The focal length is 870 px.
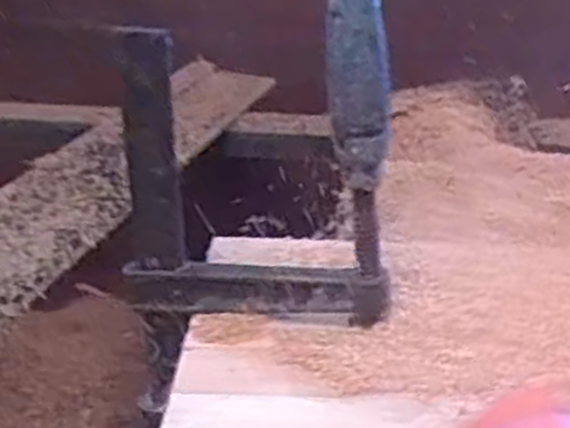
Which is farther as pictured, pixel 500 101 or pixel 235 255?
pixel 500 101

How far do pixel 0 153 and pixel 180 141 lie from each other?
12.38 inches

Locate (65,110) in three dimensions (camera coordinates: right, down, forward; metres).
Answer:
(-0.323, -0.152, 1.322)

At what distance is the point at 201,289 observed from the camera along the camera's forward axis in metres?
0.552

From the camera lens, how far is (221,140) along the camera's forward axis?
47.81 inches

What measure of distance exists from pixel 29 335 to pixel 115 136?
1.496 ft

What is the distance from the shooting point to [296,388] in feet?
1.628

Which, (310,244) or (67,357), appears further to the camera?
(67,357)

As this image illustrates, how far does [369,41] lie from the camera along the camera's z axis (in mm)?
466

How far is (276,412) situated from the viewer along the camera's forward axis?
0.477m

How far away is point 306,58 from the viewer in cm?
165.7

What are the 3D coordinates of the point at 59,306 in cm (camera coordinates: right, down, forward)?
(-21.0, 8.7, 82.4)

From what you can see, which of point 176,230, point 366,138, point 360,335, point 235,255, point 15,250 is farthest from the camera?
point 176,230

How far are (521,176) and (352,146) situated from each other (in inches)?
17.04

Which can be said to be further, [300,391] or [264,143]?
[264,143]

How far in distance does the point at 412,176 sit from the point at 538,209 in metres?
0.124

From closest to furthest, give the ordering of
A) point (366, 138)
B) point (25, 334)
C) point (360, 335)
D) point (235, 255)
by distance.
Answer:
point (366, 138)
point (360, 335)
point (235, 255)
point (25, 334)

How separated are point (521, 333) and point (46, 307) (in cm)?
46.6

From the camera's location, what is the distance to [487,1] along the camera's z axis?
4.978 ft

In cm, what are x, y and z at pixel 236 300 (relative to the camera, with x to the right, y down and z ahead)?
(-3.1, 5.5, 55.3)

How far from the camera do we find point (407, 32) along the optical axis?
4.941 ft

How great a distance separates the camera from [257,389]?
497 mm

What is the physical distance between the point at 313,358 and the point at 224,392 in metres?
0.058
